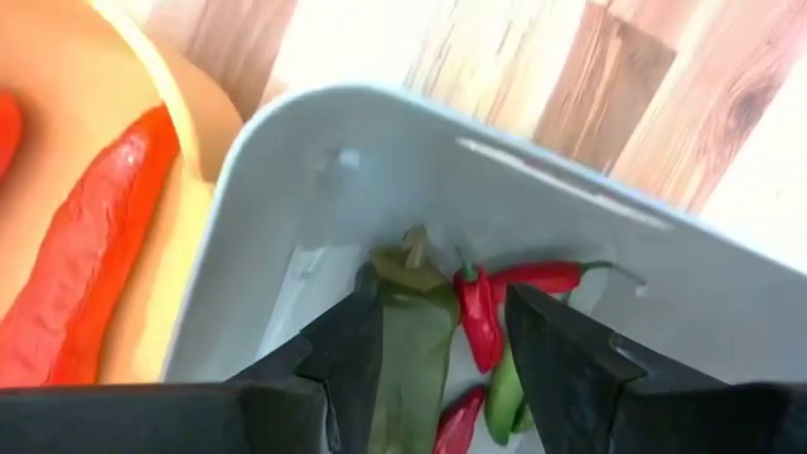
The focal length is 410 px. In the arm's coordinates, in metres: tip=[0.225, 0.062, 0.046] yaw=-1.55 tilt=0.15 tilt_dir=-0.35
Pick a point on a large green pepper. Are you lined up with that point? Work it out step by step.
Large green pepper: pixel (401, 279)
Spot straight below the gripper: (433, 270)
Offset right in the image ~ -0.011 m
Offset up in the image ~ -0.002 m
Image right, in the arm's axes = (cos(yaw), sin(yaw)) = (cos(-1.55), sin(-1.55)) = (0.021, -1.000)
Image up, in the arm's axes = (-sin(yaw), cos(yaw)) = (1.000, 0.021)
Move = offset right * image right + offset up * image up = -0.011 * (0.021, -1.000) + (-0.002) * (1.000, 0.021) = (-0.002, 0.011) m
Target = tip + move = (0.225, 0.062) + (-0.002, 0.011) = (0.223, 0.073) m
Distance to move = sqrt((-0.002)**2 + 0.011**2) = 0.011 m
Lined up (within 0.02 m)? 0.011 < 0.02, so yes
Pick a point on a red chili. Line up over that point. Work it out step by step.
Red chili: pixel (472, 284)
Spot straight below the gripper: (433, 270)
Offset right in the image ~ 0.015 m
Offset up in the image ~ -0.007 m
Image right, in the arm's axes = (cos(yaw), sin(yaw)) = (cos(-1.55), sin(-1.55)) = (0.021, -1.000)
Image up, in the arm's axes = (-sin(yaw), cos(yaw)) = (1.000, 0.021)
Move = offset right * image right + offset up * image up = 0.015 * (0.021, -1.000) + (-0.007) * (1.000, 0.021) = (-0.007, -0.015) m
Target = tip + move = (0.225, 0.062) + (-0.007, -0.015) = (0.218, 0.047) m
Distance to move = sqrt((-0.007)**2 + (-0.015)**2) = 0.017 m
Already lined up (within 0.02 m)? 0.017 < 0.02, so yes
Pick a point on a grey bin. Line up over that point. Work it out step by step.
Grey bin: pixel (357, 163)
Spot straight below the gripper: (433, 270)
Offset right in the image ~ -0.025 m
Offset up in the image ~ 0.035 m
Image right, in the arm's axes = (cos(yaw), sin(yaw)) = (cos(-1.55), sin(-1.55)) = (0.021, -1.000)
Image up, in the arm's axes = (-sin(yaw), cos(yaw)) = (1.000, 0.021)
Move = offset right * image right + offset up * image up = -0.025 * (0.021, -1.000) + 0.035 * (1.000, 0.021) = (0.034, 0.026) m
Target = tip + move = (0.225, 0.062) + (0.034, 0.026) = (0.259, 0.088) m
Distance to move = sqrt(0.034**2 + 0.026**2) = 0.043 m
Already lined up (within 0.02 m)? 0.043 >= 0.02, so no
